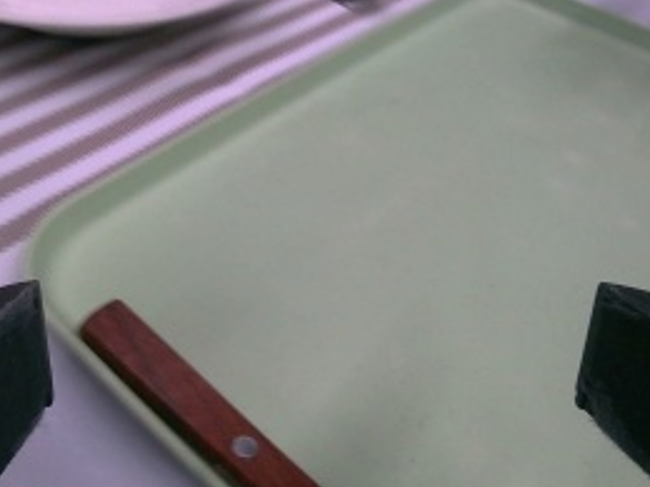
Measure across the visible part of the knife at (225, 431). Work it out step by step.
Physical size: about 1.4 cm
Edge pixels: (204, 454), (240, 416)
Apparent size = sqrt((240 - 204)^2 + (454 - 416)^2) = 52 px
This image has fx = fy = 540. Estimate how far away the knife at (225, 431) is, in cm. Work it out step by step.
Depth = focal length * physical size / apparent size = 540 * 1.4 / 52 = 14.5 cm
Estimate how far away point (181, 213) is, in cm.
20.6
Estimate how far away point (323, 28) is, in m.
0.315
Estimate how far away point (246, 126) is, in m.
0.241
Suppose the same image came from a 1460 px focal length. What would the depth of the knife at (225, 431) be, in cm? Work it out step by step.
Depth = focal length * physical size / apparent size = 1460 * 1.4 / 52 = 39.3 cm
